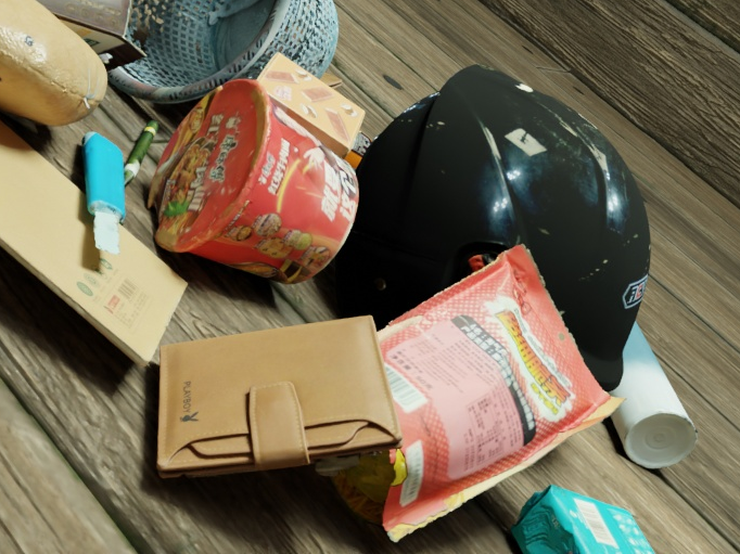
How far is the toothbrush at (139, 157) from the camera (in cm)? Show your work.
Edges: (155, 121), (124, 188)
Real size across the line of sight ~ 5.8 cm
Size in pixels = sqrt((155 - 124)**2 + (188 - 121)**2) = 74 px
Focal length ~ 1000 px
Distance from the camera = focal length * real size / size in pixels = 1000 * 5.8 / 74 = 78.4 cm
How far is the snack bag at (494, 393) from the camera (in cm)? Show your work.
Edges: (332, 476), (569, 329)
Real size across the line of sight ~ 17.8 cm
Size in pixels = sqrt((569 - 332)**2 + (476 - 329)**2) = 279 px
Distance from the camera = focal length * real size / size in pixels = 1000 * 17.8 / 279 = 63.8 cm
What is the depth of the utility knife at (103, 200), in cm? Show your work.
Edges: (101, 134), (107, 253)
Real size across the line of sight ~ 8.2 cm
Size in pixels = sqrt((107 - 101)**2 + (253 - 134)**2) = 119 px
Distance from the camera = focal length * real size / size in pixels = 1000 * 8.2 / 119 = 68.9 cm
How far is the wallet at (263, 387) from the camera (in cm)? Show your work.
Edges: (157, 415), (387, 382)
Real size across the line of sight ~ 13.1 cm
Size in pixels = sqrt((387 - 157)**2 + (415 - 382)**2) = 232 px
Distance from the camera = focal length * real size / size in pixels = 1000 * 13.1 / 232 = 56.5 cm
